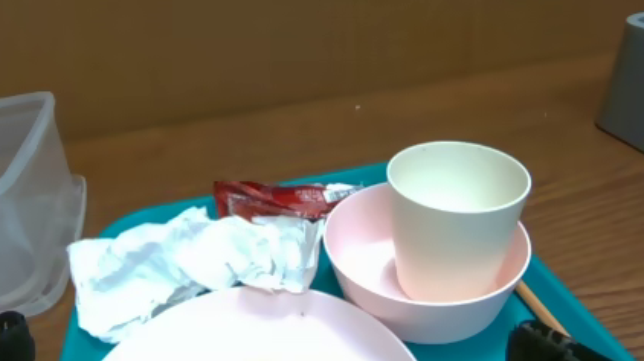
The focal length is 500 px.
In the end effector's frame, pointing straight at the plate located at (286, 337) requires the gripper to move down.
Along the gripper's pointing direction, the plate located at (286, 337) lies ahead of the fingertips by 14.6 centimeters.
